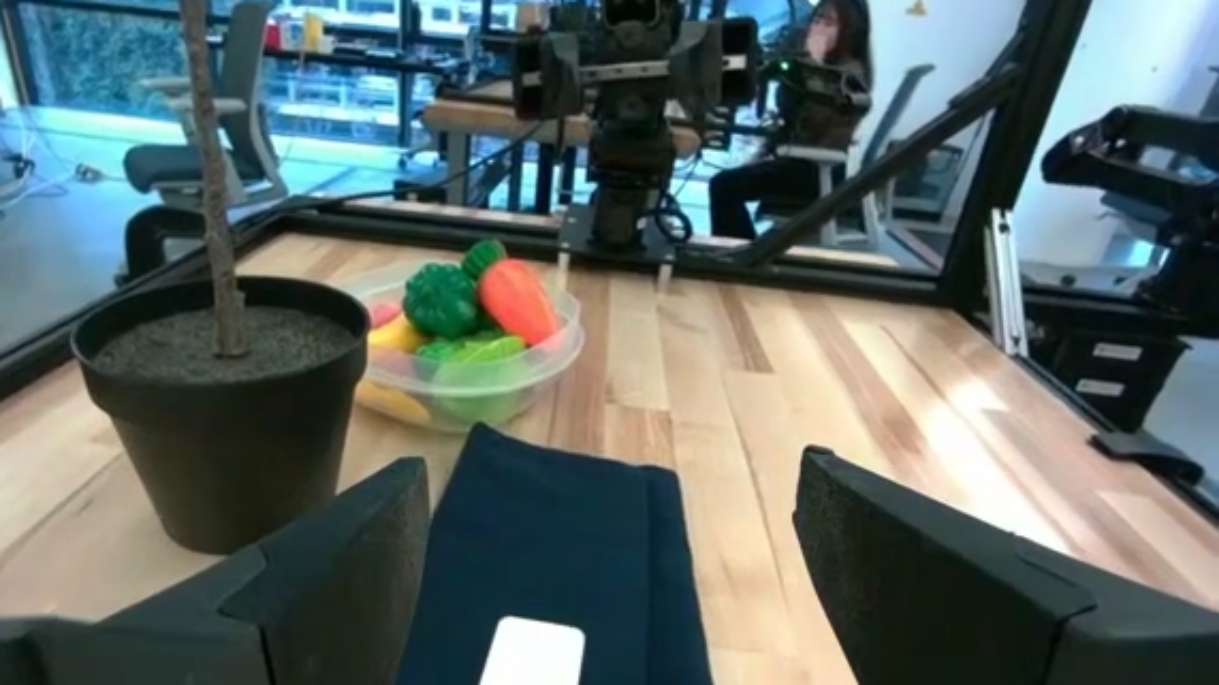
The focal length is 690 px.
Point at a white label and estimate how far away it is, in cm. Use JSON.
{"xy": [534, 671], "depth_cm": 26.0}
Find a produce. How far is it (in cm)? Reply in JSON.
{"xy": [479, 312], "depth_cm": 45.4}
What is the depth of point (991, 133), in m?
0.664
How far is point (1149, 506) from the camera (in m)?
0.419
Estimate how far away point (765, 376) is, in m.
0.540
